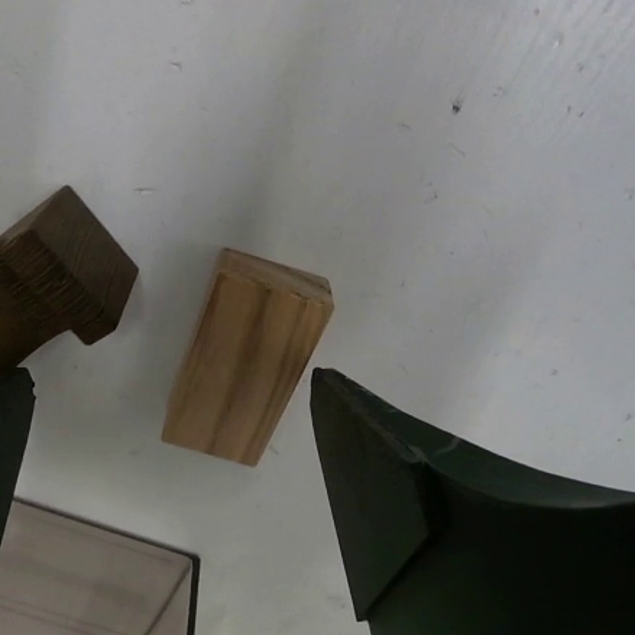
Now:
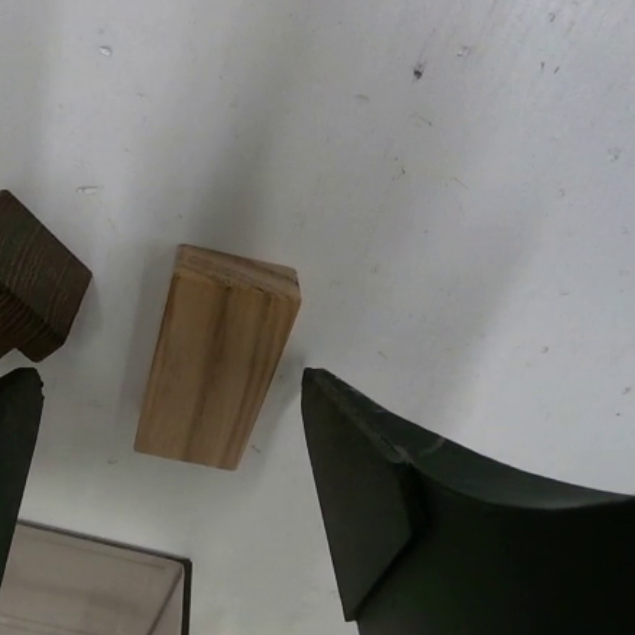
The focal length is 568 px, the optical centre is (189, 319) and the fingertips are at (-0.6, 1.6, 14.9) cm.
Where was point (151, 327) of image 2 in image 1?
[187, 324]
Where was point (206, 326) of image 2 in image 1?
[243, 324]
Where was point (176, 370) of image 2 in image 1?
[210, 366]
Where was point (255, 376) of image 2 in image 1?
[284, 376]
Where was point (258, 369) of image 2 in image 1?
[287, 369]
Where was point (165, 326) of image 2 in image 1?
[205, 322]
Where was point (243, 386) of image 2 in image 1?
[272, 385]
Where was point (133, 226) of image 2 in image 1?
[182, 228]
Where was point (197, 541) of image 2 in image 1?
[209, 537]
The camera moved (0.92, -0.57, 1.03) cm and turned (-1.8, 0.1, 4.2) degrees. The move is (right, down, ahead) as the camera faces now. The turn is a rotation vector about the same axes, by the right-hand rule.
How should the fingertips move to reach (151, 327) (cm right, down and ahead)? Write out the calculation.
Match in image 1: (187, 324)
Lens distortion: small
Without the rotation = (187, 324) rotated by (1.8, -0.1, -4.2) degrees = (186, 306)
Shift in x = 186 − 151 = 35 px
Pixels from centre = 186 − 189 = -3 px
Depth = (focal length × move right − pixels from centre × move ahead) ÷ shift = (568 × 0.92 − (-3) × 1.03) ÷ 35 = (522.56 − (-3.09)) ÷ 35 = 525.65 ÷ 35 = 15.0 cm
Right of the camera = (x − centre x) × depth ÷ focal length = (151 − 189) × 15.0 ÷ 568 = -1.0 cm
Down from the camera = (y − centre y) × depth ÷ focal length = (327 − 319) × 15.0 ÷ 568 = 0.2 cm
From the fingertips = (right, down, depth) − fingertips = (-1.0, 0.2, 15.0) − (-0.6, 1.6, 14.9) = (-0.4, -1.4, 0.1) cm
Is that point where the fingertips would close? maybe
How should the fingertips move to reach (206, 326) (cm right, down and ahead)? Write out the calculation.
Match in image 1: (243, 324)
Lens distortion: small
Without the rotation = (243, 324) rotated by (1.8, -0.1, -4.2) degrees = (242, 302)
Shift in x = 242 − 206 = 36 px
Pixels from centre = 242 − 189 = 53 px
Depth = (focal length × move right − pixels from centre × move ahead) ÷ shift = (568 × 0.92 − 53 × 1.03) ÷ 36 = (522.56 − 54.59) ÷ 36 = 467.97 ÷ 36 = 13.0 cm
Right of the camera = (x − centre x) × depth ÷ focal length = (206 − 189) × 13.0 ÷ 568 = 0.4 cm
Down from the camera = (y − centre y) × depth ÷ focal length = (326 − 319) × 13.0 ÷ 568 = 0.2 cm
From the fingertips = (right, down, depth) − fingertips = (0.4, 0.2, 13.0) − (-0.6, 1.6, 14.9) = (1.0, -1.4, -1.9) cm
Is that point where the fingertips would close? no
